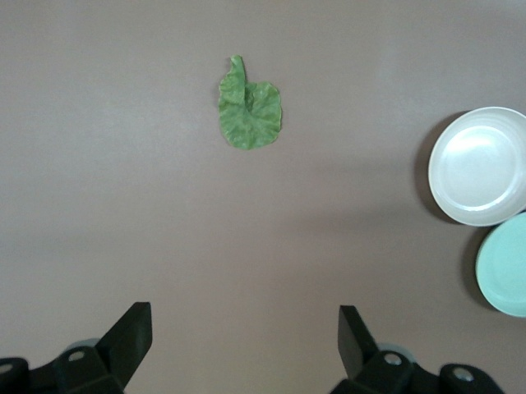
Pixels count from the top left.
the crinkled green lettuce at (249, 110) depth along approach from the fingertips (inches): 15
